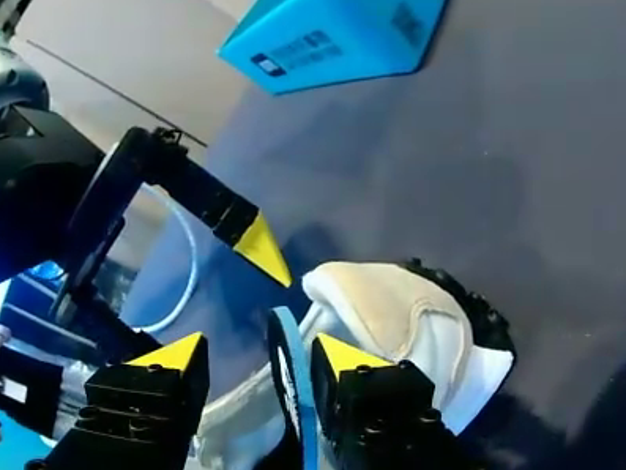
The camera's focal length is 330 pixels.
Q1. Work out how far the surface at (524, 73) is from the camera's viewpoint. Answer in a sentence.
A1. It's about 216 mm away.

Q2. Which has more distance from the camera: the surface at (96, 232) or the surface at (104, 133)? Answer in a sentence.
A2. The surface at (104, 133) is further away.

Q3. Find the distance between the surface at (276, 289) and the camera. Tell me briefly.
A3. Estimated at 344 mm.

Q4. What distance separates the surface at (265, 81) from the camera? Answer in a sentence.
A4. It's about 550 mm away.

